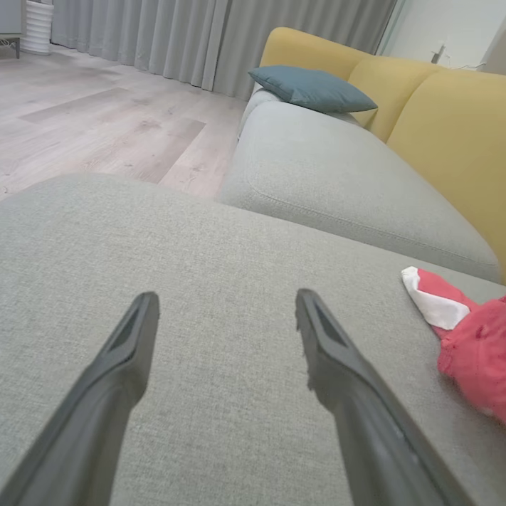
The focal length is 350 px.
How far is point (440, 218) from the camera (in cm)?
69.1
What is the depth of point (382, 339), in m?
0.286
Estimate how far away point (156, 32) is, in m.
3.247
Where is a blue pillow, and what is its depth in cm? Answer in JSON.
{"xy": [308, 87], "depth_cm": 154.5}
